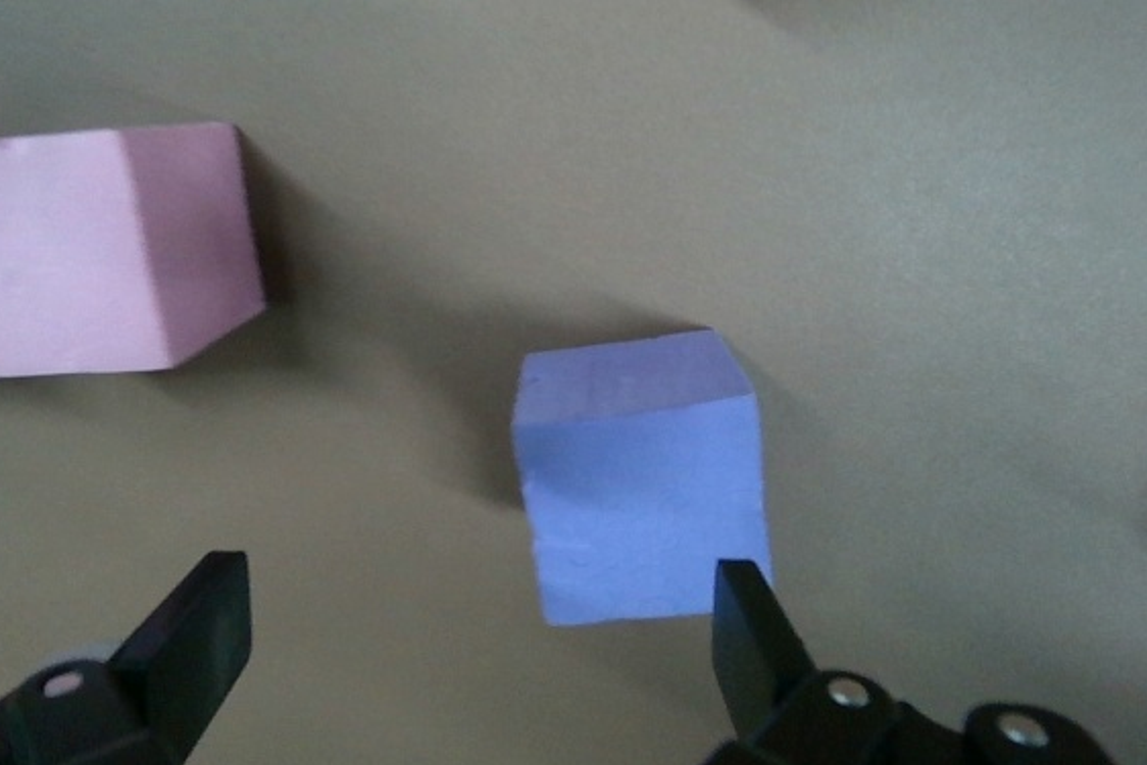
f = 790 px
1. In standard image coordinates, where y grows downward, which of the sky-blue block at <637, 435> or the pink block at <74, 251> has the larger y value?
the sky-blue block
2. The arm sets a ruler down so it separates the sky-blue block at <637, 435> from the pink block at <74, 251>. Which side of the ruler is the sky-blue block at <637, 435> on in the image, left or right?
right
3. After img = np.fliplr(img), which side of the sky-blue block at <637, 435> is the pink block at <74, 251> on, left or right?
right
